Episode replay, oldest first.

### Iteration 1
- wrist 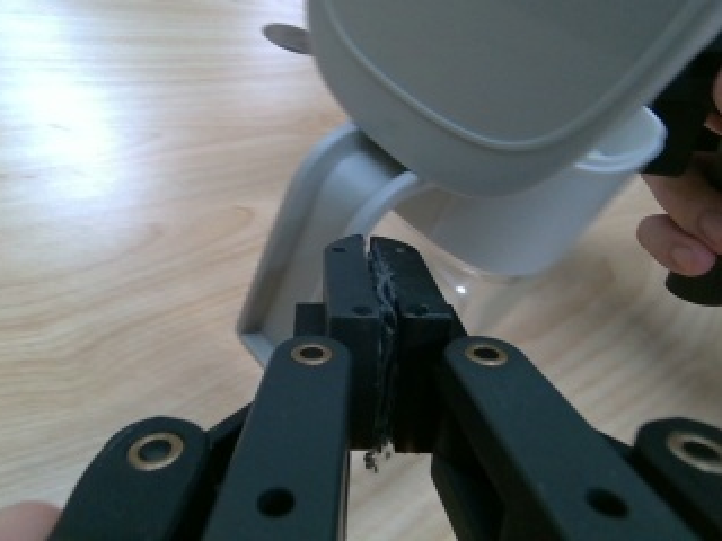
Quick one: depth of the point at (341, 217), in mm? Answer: About 122mm.
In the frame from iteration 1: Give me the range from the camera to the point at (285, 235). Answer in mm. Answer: Its depth is about 133mm.

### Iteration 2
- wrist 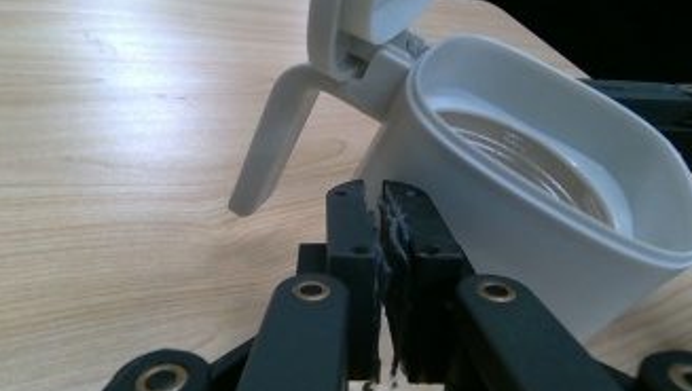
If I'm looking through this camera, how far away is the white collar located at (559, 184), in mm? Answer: Depth: 137mm.

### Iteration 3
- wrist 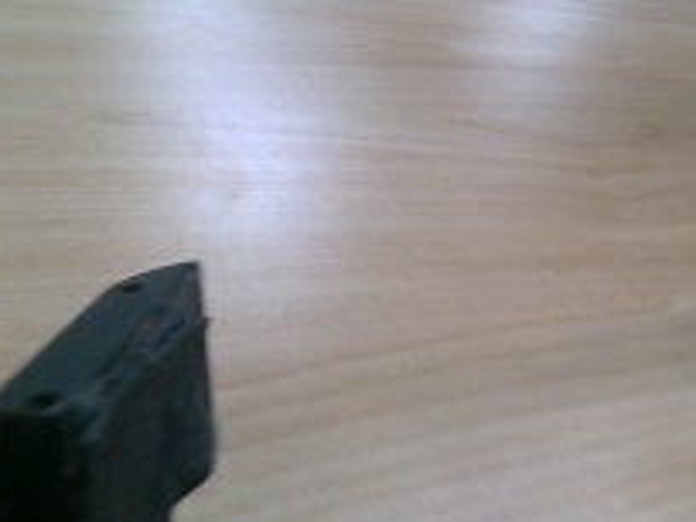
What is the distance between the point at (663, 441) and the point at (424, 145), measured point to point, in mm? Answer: About 123mm.
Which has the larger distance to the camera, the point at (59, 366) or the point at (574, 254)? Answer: the point at (574, 254)

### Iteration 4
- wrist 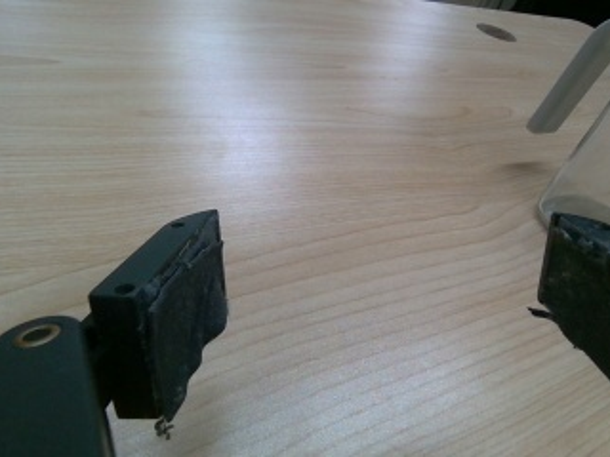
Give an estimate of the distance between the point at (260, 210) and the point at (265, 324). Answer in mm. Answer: I'd say 55mm.
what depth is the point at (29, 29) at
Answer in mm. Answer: Its depth is about 247mm.
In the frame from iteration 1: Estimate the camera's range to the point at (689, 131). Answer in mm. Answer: Close to 175mm.
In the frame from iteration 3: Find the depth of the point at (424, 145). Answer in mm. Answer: I'd estimate 248mm.
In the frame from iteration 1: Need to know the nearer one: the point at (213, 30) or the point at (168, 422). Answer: I'd say the point at (168, 422).
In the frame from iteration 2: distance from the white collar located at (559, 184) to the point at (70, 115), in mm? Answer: Around 201mm, point to point.
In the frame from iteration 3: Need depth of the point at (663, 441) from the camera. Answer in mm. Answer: I'd say 169mm.
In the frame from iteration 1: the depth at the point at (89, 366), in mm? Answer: The camera is 144mm from the point at (89, 366).
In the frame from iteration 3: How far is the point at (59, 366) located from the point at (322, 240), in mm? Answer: Estimated: 129mm.
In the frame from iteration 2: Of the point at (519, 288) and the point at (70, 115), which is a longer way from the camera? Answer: My answer is the point at (70, 115).
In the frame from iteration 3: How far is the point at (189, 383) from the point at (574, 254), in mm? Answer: Straight line: 158mm.
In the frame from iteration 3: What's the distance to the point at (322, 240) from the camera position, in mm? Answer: Maybe 200mm.
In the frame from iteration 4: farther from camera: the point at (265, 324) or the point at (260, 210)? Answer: The point at (260, 210).
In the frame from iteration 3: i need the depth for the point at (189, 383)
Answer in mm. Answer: That's 89mm.
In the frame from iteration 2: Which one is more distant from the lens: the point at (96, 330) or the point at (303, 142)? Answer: The point at (303, 142) is deeper.
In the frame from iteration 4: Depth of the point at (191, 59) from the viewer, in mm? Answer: Depth: 260mm.
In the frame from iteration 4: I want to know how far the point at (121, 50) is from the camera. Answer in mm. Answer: 251mm, roughly.
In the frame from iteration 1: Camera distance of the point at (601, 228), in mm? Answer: 317mm, roughly.
